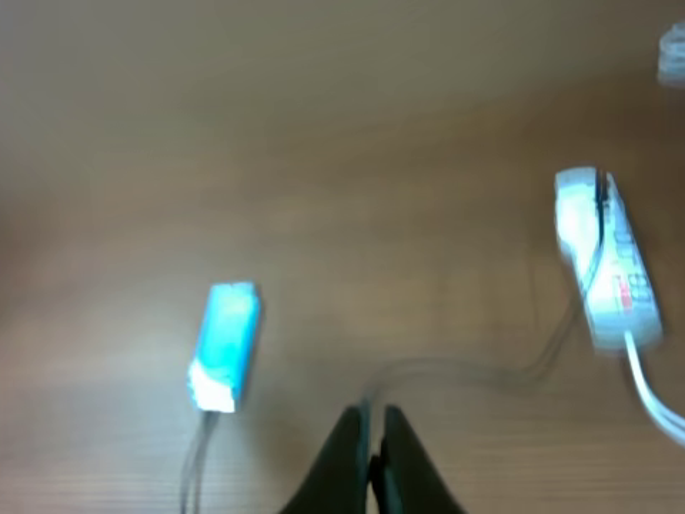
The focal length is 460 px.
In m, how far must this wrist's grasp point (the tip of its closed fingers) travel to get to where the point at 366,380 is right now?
0.446

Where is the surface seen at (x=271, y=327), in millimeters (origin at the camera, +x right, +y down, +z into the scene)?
(-90, 92, 610)

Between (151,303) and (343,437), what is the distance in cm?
68.9

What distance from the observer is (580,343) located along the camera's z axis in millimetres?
472

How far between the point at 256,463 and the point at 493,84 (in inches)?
24.18

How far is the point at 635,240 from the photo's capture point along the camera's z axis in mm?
515

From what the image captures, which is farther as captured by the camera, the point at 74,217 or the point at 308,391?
the point at 74,217

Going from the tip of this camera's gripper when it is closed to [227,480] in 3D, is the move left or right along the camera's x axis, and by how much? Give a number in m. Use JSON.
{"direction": "left", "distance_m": 0.131}

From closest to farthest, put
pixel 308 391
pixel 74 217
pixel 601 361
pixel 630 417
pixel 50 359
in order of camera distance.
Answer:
pixel 630 417 < pixel 601 361 < pixel 308 391 < pixel 50 359 < pixel 74 217

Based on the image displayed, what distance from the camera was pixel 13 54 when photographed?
2.227 ft

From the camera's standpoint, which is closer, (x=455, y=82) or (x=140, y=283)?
(x=455, y=82)

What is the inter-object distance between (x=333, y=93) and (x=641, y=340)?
0.534 meters

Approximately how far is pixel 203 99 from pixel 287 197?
200mm

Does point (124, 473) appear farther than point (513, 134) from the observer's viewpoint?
No

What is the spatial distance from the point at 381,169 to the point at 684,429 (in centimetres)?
49.5

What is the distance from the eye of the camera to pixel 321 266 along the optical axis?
640 mm

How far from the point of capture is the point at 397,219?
644 mm

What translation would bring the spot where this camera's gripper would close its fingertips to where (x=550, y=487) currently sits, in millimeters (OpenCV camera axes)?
(185, 178, 317)

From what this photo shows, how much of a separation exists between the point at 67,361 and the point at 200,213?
0.290 m

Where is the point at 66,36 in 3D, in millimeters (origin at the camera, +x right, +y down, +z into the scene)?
(-376, -302, 653)

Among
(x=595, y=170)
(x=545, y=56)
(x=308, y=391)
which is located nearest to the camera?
(x=308, y=391)

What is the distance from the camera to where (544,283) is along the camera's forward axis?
52.3 centimetres

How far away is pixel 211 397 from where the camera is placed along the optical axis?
1.890 feet

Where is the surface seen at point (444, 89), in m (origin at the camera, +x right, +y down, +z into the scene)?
(0.158, -0.258, 0.702)

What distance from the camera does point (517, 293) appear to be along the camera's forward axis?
527mm

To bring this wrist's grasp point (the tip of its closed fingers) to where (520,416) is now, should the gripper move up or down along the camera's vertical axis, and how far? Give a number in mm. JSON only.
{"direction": "down", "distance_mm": 126}

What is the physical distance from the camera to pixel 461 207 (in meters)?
0.620
